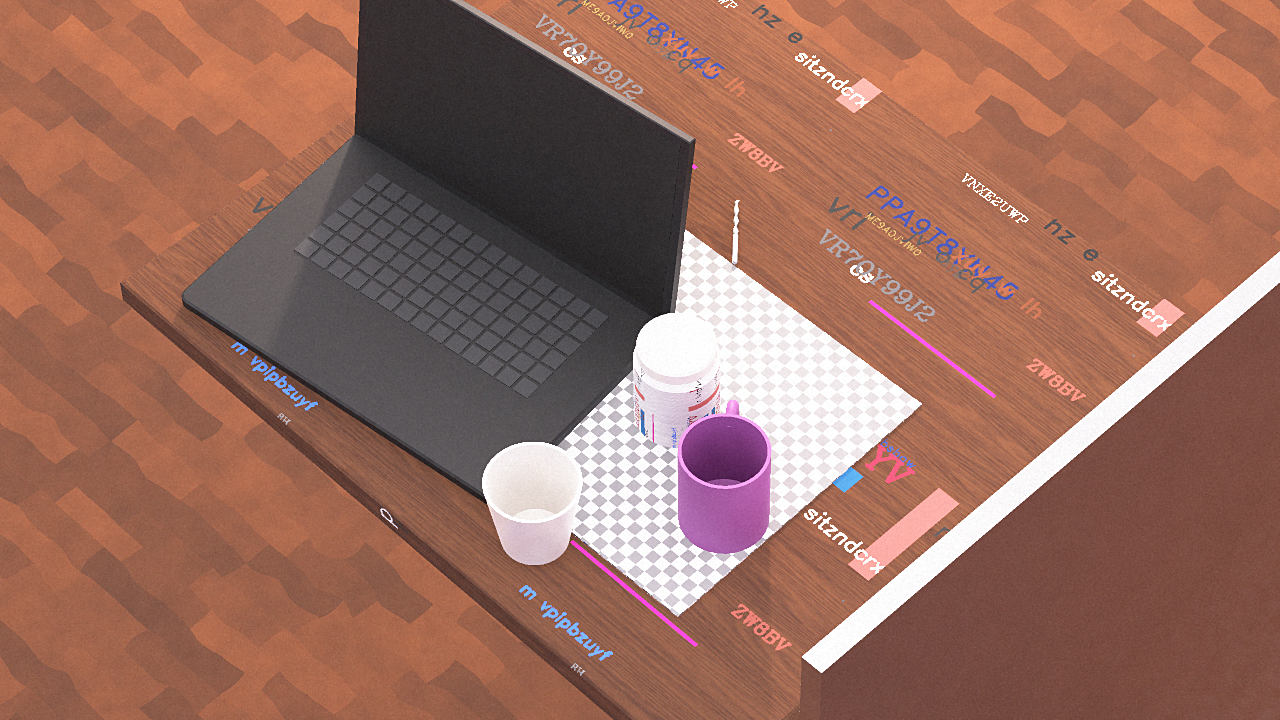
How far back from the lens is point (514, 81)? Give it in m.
Approx. 3.61 metres
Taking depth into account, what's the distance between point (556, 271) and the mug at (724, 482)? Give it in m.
Approx. 0.26 metres
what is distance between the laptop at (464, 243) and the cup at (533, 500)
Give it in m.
Approx. 0.28 metres
